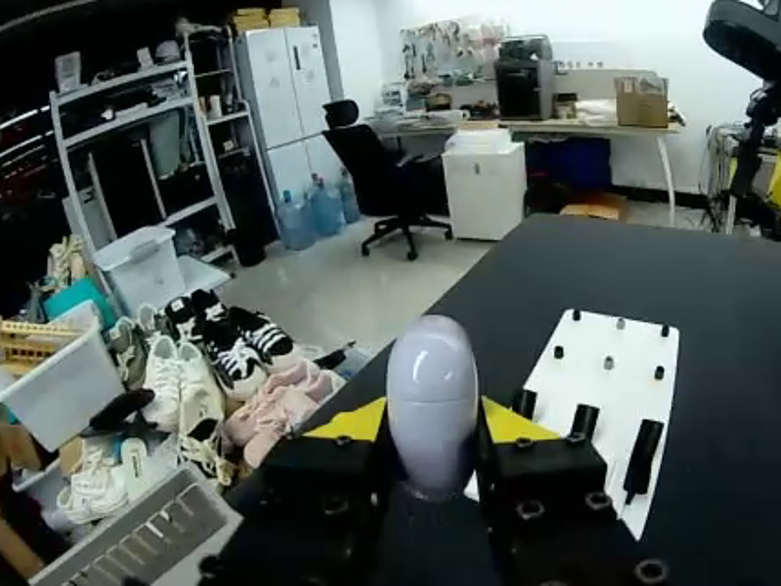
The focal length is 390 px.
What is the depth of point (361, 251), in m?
2.769
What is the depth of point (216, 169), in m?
2.638
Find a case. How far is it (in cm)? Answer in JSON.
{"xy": [432, 396], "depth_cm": 8.4}
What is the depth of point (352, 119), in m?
2.089
